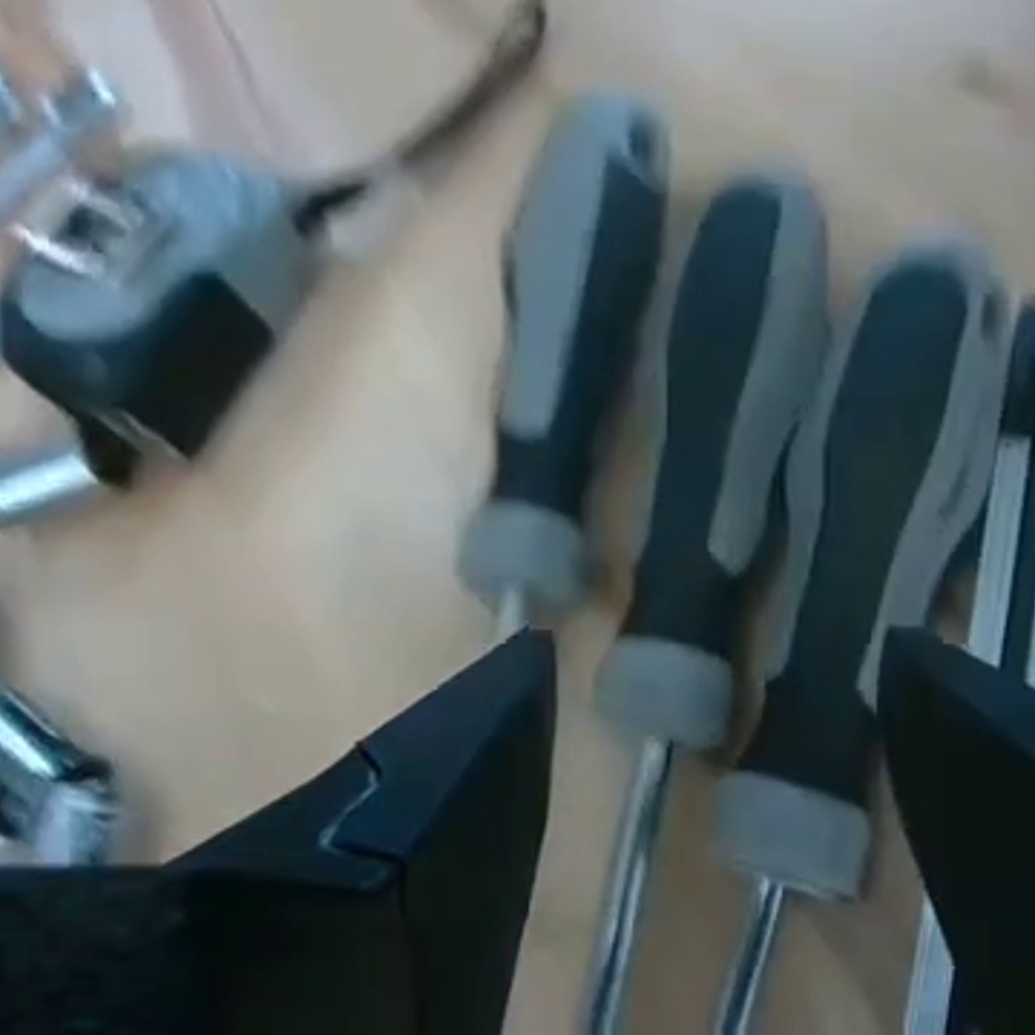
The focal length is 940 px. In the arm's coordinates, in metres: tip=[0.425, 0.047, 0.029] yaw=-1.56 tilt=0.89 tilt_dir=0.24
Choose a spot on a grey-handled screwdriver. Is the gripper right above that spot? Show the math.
Grey-handled screwdriver: pixel (886, 475)
Going straight down, the gripper lands at: (781, 716)
Error right in the picture ≈ 0.018 m
Error up in the picture ≈ 0.033 m
Picture right, in the arm's axes = (cos(yaw), sin(yaw)) = (cos(-1.56), sin(-1.56)) = (0.011, -1.000)
Picture up, in the arm's axes = (-sin(yaw), cos(yaw)) = (1.000, 0.011)
Move = error right × picture right + error up × picture up = 0.018 × (0.011, -1.000) + 0.033 × (1.000, 0.011) = (0.033, -0.018) m
Target = tip + move = (0.425, 0.047) + (0.033, -0.018) = (0.458, 0.029) m
Length of the move = √(0.033² + (-0.018)²) = 0.038 m
Lined up (within 0.02 m)? 0.038 ≥ 0.02, so no
